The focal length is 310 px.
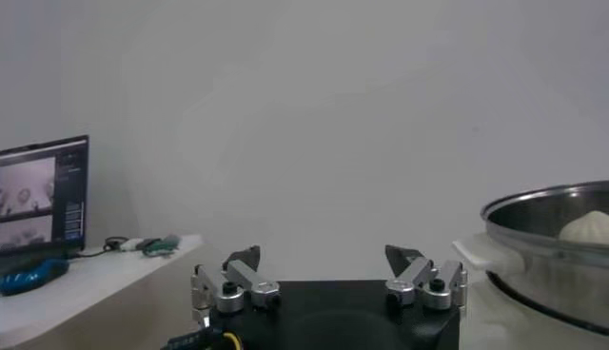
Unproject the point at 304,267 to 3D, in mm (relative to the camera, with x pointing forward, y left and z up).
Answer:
(699, 8, -201)

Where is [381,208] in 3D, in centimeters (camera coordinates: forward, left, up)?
(65.8, -15.5, -6.5)

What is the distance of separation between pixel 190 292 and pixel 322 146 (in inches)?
18.48

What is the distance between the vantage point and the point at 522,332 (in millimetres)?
310

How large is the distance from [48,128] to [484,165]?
1.04 metres

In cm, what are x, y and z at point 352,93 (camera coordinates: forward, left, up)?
(65.2, -9.4, 17.6)

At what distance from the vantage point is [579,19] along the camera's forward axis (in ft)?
1.86

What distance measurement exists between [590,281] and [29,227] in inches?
36.28

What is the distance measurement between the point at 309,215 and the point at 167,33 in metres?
0.53

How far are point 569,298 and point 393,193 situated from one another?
400 mm

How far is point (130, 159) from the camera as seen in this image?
0.76m

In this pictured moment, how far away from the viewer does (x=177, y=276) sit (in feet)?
2.47

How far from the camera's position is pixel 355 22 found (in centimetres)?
64.1

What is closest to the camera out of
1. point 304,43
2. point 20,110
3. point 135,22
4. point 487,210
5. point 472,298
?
point 472,298

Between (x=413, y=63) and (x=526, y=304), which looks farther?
(x=413, y=63)

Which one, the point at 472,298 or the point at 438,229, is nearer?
the point at 472,298

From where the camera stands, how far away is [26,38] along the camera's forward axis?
2.609ft

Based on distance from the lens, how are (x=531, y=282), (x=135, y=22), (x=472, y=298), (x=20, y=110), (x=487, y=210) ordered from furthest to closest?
(x=20, y=110), (x=135, y=22), (x=487, y=210), (x=472, y=298), (x=531, y=282)

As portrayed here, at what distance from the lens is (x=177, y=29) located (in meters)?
0.72

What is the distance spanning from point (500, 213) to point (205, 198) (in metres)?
0.59

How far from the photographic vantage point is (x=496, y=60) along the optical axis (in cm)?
59.7

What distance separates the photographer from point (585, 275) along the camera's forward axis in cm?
24.5
